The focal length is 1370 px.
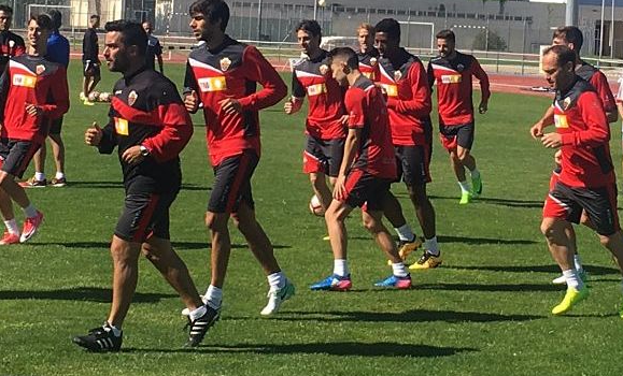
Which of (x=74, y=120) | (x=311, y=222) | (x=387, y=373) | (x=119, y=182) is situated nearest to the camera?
(x=387, y=373)

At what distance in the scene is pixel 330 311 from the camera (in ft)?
32.7

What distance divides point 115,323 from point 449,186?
10.9 metres

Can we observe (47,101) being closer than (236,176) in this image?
No

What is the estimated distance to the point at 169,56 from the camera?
61819mm

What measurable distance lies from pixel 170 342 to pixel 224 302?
143 centimetres

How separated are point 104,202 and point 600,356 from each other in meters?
8.56

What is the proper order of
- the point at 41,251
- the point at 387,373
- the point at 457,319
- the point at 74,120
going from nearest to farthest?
the point at 387,373
the point at 457,319
the point at 41,251
the point at 74,120

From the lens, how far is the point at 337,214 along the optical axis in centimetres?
1049

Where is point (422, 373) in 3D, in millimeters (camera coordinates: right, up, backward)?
(652, -1091, -8068)

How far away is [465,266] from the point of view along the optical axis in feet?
39.8

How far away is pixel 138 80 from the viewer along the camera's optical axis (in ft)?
27.1

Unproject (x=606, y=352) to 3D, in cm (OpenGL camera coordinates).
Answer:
(188, -105, -875)

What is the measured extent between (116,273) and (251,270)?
3.27 meters

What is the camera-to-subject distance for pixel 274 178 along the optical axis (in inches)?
741

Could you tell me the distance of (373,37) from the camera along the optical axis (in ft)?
42.7

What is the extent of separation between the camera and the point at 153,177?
8.32 m

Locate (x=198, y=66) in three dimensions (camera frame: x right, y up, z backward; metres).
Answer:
(-0.77, 0.84, -9.40)

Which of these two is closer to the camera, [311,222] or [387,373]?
[387,373]

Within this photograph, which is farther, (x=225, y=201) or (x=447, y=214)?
(x=447, y=214)

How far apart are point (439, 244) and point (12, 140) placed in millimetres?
4205

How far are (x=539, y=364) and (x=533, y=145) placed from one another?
17.7 meters

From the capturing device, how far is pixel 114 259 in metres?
8.38
